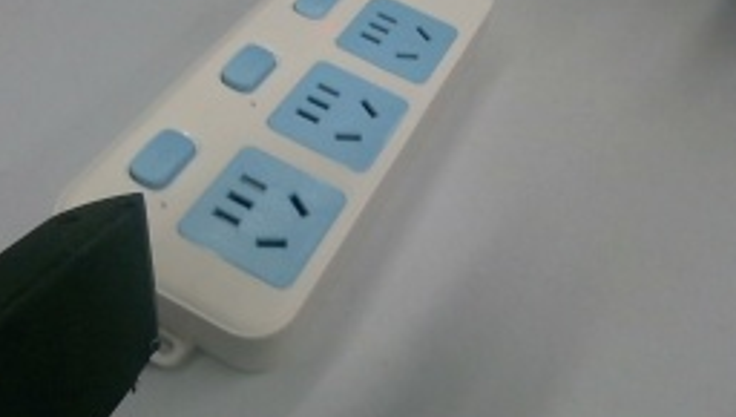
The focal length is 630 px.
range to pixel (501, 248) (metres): 0.209
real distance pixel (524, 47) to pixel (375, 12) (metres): 0.079
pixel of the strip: (294, 142)
